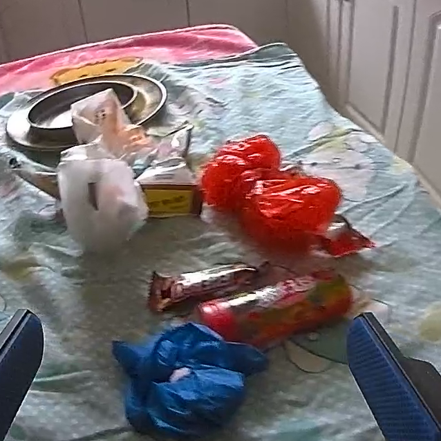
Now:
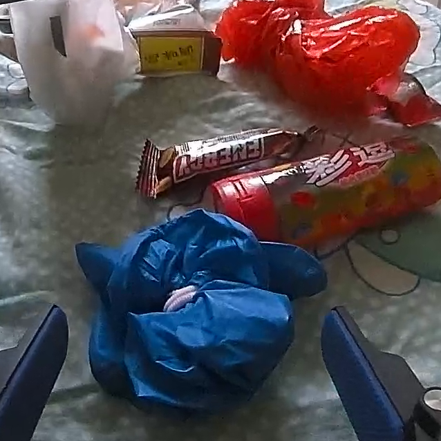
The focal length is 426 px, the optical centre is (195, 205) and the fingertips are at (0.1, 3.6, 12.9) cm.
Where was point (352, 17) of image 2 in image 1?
[295, 185]
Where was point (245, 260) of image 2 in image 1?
[218, 354]
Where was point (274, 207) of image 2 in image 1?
[236, 322]
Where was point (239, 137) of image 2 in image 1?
[216, 271]
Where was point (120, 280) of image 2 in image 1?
[145, 365]
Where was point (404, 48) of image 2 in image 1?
[331, 207]
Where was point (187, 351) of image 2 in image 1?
[185, 402]
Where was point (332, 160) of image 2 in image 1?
[274, 290]
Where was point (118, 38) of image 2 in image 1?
[133, 195]
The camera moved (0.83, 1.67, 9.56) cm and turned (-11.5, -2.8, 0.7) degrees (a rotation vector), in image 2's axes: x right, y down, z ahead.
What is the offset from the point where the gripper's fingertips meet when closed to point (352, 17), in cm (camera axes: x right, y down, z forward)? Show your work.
Match in image 1: (295, 185)
Lens distortion: too large to triangulate
Estimated depth ≈ 17.2 cm
Right of the camera ≈ 7.2 cm
Down from the camera ≈ -8.6 cm
Offset = (right, down, depth) - fingertips = (7.2, -8.6, 17.2) - (0.1, 3.6, 12.9) = (7.1, -12.2, 4.3) cm
Between the fingers? no
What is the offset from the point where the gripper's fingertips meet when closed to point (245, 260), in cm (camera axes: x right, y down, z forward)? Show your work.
Match in image 1: (218, 354)
Lens distortion: small
With the camera's turn undone = (218, 354) rotated by (11.5, 2.8, -0.7) degrees = (239, 263)
Parallax in x = 239 - 245 = -6 px, too small to triangulate
Estimated depth ≈ 12.7 cm
Right of the camera = (x - centre x) · depth / focal length = (245 - 195) · 12.7 / 426 = 1.5 cm
Down from the camera = (y - centre y) · depth / focal length = (260 - 205) · 12.7 / 426 = 1.6 cm
Offset = (right, down, depth) - fingertips = (1.5, 1.6, 12.7) - (0.1, 3.6, 12.9) = (1.4, -2.0, -0.2) cm
Between the fingers? no
